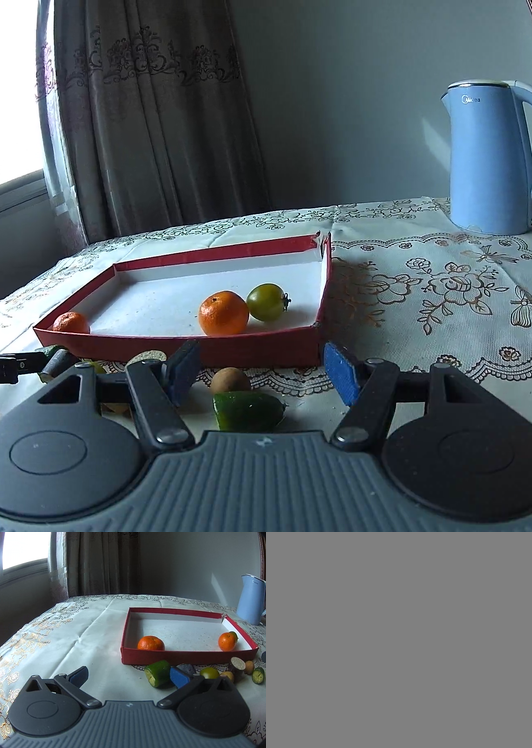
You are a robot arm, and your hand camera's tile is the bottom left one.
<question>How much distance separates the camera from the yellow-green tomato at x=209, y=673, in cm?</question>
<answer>Around 14.0 cm.</answer>
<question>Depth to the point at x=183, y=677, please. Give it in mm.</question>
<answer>Around 105 mm.</answer>
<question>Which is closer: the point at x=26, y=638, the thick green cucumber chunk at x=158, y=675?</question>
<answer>The thick green cucumber chunk at x=158, y=675.</answer>
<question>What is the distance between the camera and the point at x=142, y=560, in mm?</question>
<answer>Around 1124 mm.</answer>
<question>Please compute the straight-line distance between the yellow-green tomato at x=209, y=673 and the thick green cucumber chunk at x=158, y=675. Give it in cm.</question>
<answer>Around 7.4 cm.</answer>
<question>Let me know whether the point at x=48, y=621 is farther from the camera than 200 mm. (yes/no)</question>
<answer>Yes.</answer>
